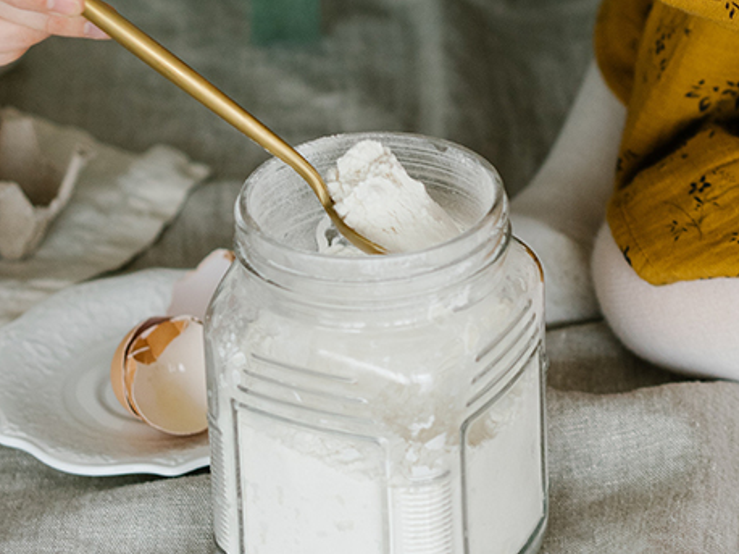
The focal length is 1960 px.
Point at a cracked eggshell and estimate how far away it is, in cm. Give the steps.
Position in the image: (163, 373)
Endpoints: (154, 317), (175, 433)
Apparent span = sqrt((175 - 154)^2 + (433 - 317)^2) = 118 px
Physical span: about 4.3 cm
Distance from the camera = focal length * physical span / apparent span = 1960 * 4.3 / 118 = 71.4 cm
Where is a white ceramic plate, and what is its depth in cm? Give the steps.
Position in the image: (75, 383)
Endpoints: (45, 299), (116, 474)
Apparent span = sqrt((116 - 45)^2 + (474 - 299)^2) = 189 px
Physical span: about 7.1 cm
Distance from the camera = focal length * physical span / apparent span = 1960 * 7.1 / 189 = 73.6 cm
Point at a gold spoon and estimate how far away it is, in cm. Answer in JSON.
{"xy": [184, 81], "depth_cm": 61.5}
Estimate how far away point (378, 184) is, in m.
0.622
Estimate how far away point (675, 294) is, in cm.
79.2
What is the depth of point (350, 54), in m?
1.077
